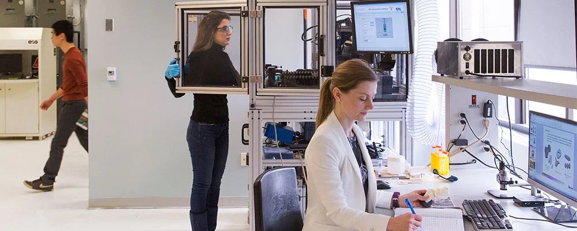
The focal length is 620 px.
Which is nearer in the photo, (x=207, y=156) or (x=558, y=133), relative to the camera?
(x=558, y=133)

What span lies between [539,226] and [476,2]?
6.86ft

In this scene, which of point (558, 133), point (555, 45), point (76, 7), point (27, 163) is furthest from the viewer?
point (76, 7)

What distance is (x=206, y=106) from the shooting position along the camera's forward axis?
3518 mm

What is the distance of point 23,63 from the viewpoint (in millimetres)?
8102

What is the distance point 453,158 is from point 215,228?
63.5 inches

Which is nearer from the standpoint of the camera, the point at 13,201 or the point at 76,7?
the point at 13,201

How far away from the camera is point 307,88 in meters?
3.44

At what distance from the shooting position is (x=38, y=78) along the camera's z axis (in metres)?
7.94

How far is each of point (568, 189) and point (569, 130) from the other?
21cm

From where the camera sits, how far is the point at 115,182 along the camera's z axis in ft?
15.5

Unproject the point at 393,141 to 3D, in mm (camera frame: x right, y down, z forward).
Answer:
(799, 199, 4684)

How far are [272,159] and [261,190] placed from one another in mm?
1475

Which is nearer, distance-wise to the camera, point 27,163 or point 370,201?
point 370,201

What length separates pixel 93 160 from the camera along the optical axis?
4.70m

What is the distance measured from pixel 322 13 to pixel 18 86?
18.9 ft

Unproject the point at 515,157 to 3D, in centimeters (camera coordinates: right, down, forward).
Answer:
(125, 23, 341)

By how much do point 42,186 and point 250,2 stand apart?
298cm

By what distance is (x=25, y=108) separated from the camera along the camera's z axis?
7.83 meters

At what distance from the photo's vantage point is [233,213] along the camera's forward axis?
4598mm

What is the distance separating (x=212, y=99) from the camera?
3.53m

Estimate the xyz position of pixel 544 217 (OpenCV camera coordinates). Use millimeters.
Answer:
(938, 373, 2258)

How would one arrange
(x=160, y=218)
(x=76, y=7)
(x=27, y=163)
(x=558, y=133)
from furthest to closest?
(x=76, y=7) > (x=27, y=163) > (x=160, y=218) > (x=558, y=133)
